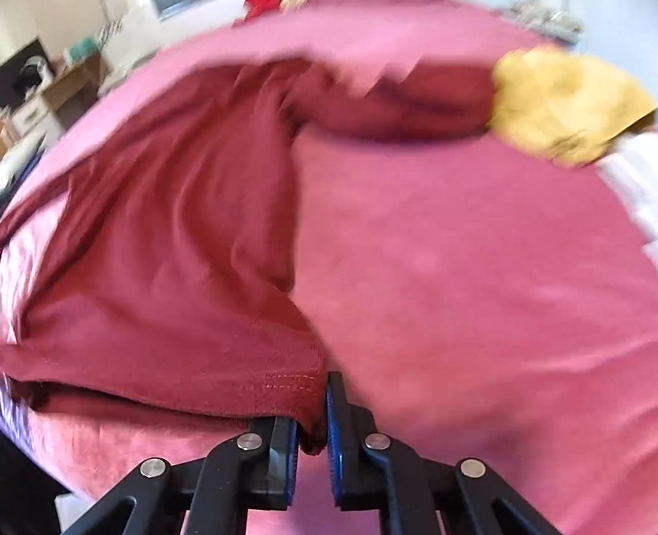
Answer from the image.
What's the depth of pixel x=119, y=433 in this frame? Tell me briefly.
The distance between the lens and pixel x=119, y=433 is 5.3 inches.
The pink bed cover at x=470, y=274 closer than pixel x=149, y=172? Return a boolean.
True
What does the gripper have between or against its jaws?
The hem of a dark red garment
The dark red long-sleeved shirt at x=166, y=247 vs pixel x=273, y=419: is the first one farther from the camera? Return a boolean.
True
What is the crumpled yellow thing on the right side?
A piece of yellow fabric
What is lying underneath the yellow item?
The yellow item is lying on a pink bed cover.
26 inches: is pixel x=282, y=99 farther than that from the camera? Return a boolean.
False
